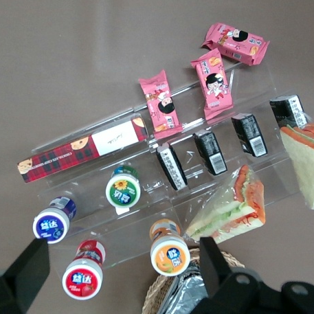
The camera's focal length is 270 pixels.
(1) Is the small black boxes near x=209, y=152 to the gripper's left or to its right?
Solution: Right
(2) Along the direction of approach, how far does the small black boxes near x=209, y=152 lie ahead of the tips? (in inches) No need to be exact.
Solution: 11 inches
